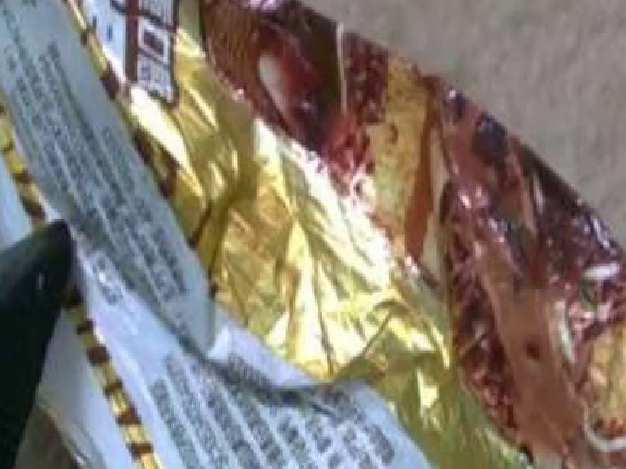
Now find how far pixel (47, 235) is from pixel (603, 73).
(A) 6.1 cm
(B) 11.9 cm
B

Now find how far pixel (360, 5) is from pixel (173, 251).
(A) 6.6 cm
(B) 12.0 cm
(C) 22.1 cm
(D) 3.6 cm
A

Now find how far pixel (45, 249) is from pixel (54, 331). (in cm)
1.0 cm.

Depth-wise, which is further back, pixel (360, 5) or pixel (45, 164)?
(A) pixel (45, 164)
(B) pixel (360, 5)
B

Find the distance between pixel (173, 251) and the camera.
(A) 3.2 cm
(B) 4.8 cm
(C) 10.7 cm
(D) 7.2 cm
C

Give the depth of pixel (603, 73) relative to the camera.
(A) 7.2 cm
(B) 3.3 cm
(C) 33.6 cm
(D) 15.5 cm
D

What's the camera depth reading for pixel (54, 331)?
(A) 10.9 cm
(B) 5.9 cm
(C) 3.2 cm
A

